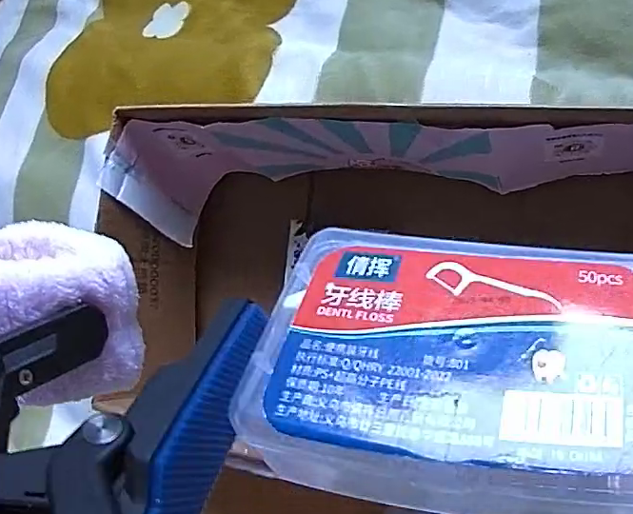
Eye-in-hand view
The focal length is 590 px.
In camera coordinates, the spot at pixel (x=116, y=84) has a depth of 44.4 centimeters.
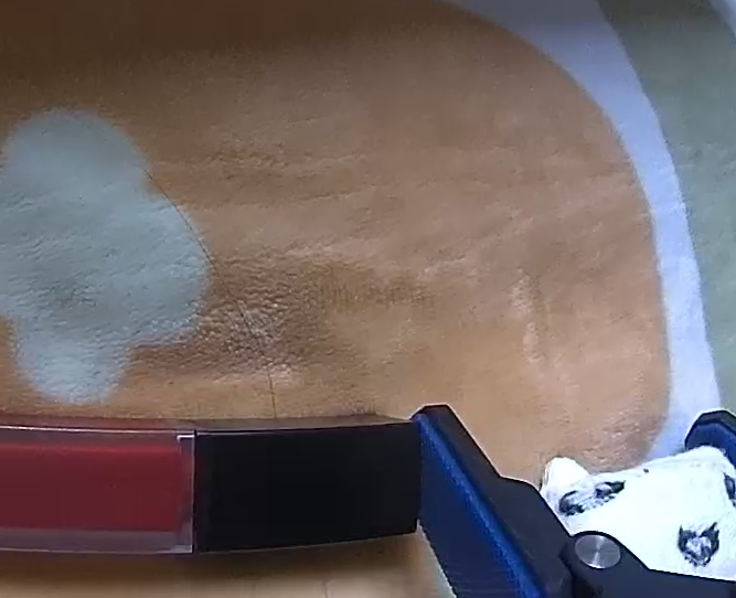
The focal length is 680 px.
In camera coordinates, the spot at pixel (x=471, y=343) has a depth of 14.0 centimeters.
